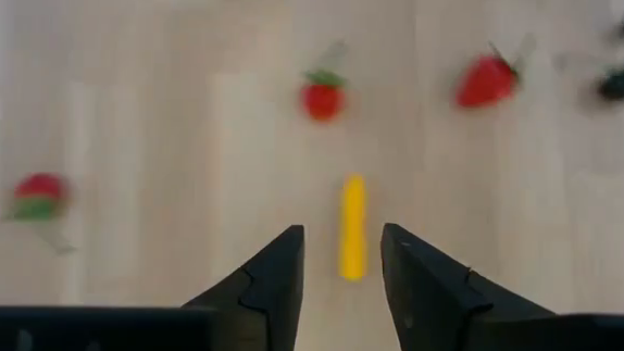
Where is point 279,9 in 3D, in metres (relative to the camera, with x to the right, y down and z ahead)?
(-0.023, -0.117, 0.247)

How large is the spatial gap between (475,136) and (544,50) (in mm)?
83

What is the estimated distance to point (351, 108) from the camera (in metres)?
0.239

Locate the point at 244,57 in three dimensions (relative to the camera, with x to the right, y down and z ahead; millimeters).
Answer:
(-47, -81, 242)

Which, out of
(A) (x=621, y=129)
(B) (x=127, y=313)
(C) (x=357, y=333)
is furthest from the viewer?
(A) (x=621, y=129)

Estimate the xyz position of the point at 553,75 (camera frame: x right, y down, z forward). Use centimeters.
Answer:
(17.1, -7.1, 24.7)

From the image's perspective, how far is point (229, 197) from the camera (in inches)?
9.02

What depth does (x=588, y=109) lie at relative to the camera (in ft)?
0.803

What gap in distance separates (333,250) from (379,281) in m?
0.036

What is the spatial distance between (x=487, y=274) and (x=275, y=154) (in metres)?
0.160

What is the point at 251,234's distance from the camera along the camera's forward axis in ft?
0.743

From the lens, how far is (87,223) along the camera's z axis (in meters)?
0.224

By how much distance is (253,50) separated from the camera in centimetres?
24.3

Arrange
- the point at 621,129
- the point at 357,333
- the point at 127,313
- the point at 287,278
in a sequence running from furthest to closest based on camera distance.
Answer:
the point at 621,129, the point at 357,333, the point at 287,278, the point at 127,313

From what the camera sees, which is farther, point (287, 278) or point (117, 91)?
point (117, 91)

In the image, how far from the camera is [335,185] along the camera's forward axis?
23.2 cm

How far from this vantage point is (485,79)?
0.219 metres

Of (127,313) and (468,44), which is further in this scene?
(468,44)

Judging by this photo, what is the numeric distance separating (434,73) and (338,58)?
0.221ft

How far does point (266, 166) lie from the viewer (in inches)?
9.15

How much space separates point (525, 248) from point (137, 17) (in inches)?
12.07

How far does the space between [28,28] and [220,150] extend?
0.517ft

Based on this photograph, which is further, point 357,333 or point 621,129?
point 621,129
